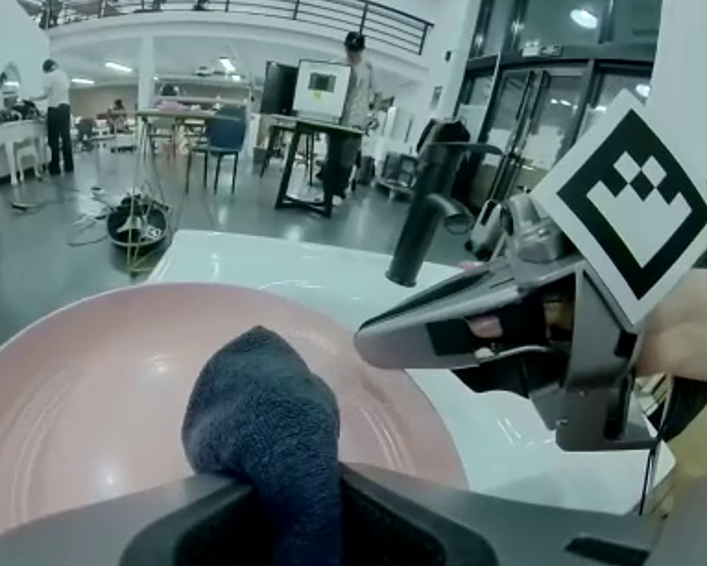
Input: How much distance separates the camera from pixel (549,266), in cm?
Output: 12.3 centimetres
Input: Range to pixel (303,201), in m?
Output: 2.573 metres
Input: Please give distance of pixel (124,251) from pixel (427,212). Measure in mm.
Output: 1493 millimetres
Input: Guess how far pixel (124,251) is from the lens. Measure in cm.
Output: 116.2 centimetres
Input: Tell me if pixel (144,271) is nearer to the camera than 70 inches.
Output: yes
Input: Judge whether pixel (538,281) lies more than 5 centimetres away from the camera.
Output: yes
